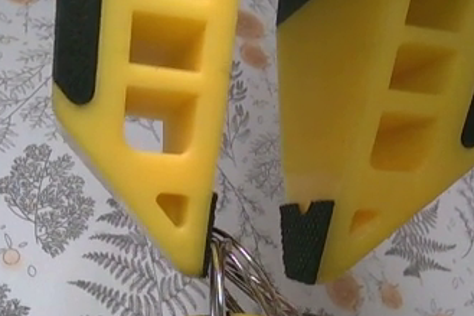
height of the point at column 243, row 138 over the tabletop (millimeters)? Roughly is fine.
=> 0 mm
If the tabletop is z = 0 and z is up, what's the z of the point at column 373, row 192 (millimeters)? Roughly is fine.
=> 237 mm
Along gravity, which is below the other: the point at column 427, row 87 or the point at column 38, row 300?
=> the point at column 38, row 300
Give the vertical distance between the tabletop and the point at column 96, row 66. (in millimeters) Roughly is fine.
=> 243 mm
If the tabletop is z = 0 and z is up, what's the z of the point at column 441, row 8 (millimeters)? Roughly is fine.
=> 261 mm
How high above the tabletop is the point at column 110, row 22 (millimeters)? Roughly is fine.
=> 248 mm
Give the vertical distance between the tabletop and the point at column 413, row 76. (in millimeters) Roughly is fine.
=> 250 mm
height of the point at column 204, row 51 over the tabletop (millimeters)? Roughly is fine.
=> 249 mm
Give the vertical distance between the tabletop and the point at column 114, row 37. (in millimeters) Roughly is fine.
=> 247 mm
